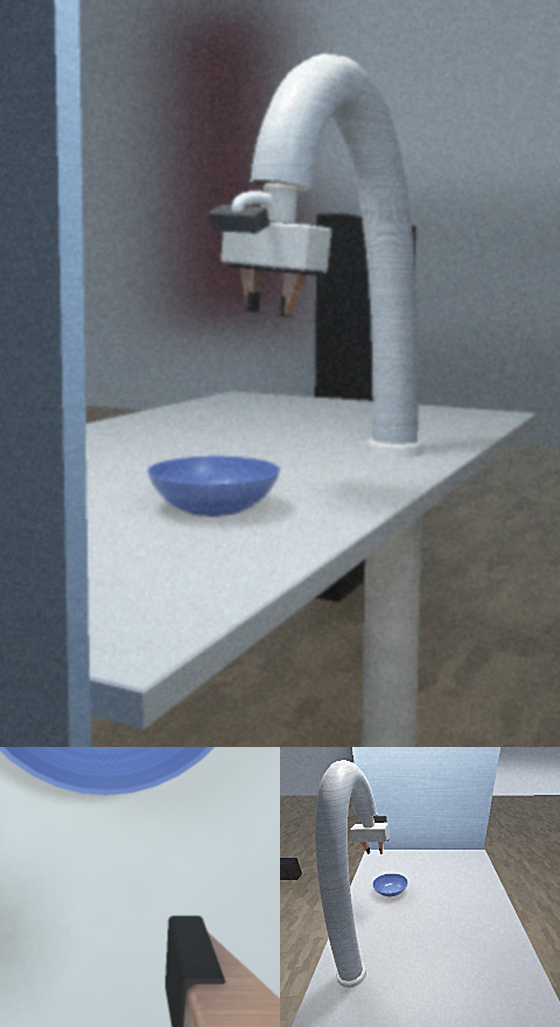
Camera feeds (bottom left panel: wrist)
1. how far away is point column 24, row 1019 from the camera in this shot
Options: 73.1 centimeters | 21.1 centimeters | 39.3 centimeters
39.3 centimeters
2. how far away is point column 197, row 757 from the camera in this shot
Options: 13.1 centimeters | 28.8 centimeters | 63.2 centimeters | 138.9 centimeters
28.8 centimeters
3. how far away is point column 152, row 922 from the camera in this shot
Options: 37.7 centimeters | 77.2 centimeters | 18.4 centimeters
37.7 centimeters
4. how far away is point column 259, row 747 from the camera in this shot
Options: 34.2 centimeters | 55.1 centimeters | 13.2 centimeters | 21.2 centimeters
34.2 centimeters
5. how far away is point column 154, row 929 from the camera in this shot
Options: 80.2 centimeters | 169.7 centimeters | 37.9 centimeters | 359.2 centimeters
37.9 centimeters
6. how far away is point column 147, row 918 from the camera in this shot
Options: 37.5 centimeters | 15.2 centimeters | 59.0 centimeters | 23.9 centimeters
37.5 centimeters
